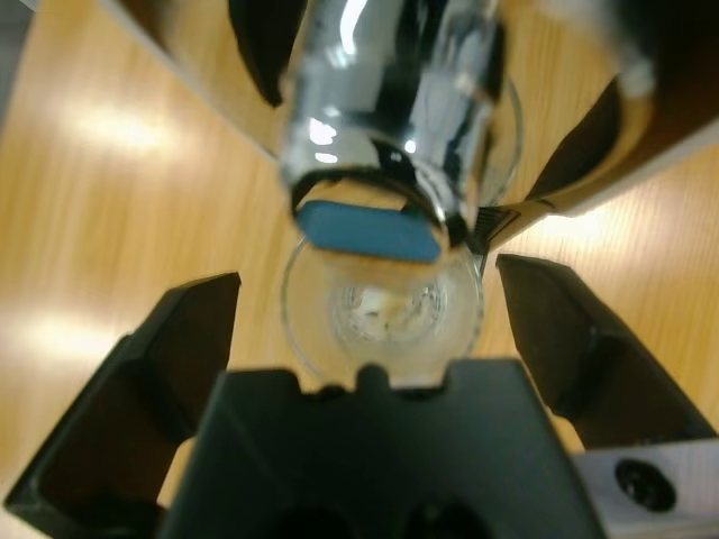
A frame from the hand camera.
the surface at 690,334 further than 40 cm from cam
no
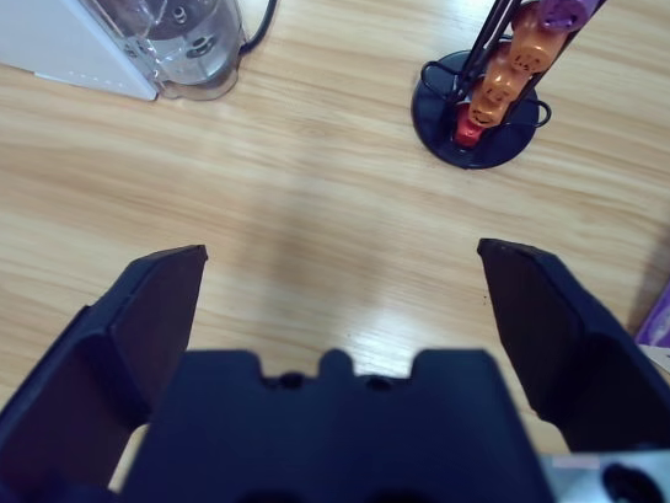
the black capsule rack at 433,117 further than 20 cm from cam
yes
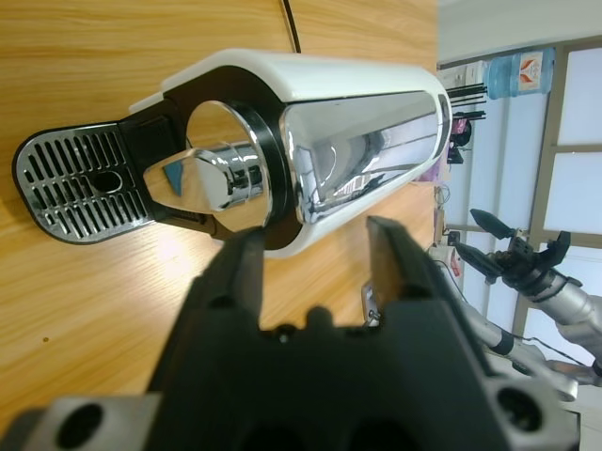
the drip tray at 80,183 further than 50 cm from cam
no
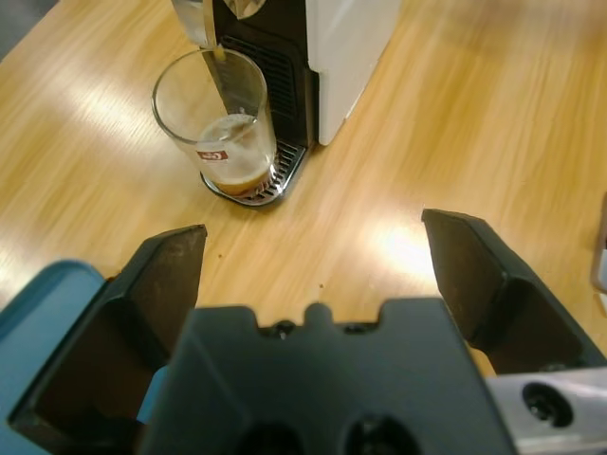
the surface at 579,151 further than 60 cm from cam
no
